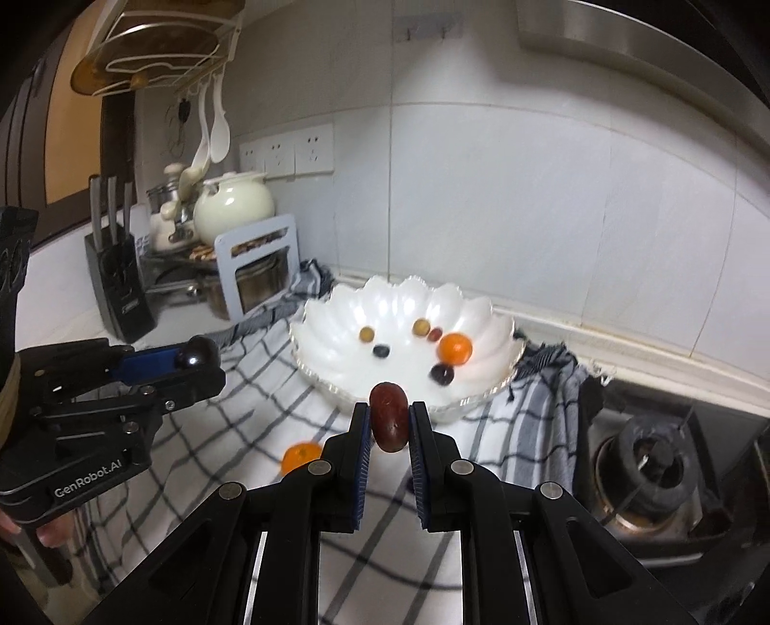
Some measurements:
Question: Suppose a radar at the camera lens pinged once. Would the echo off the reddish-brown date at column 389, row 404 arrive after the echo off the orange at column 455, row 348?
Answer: no

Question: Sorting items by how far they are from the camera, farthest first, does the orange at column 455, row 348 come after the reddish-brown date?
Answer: no

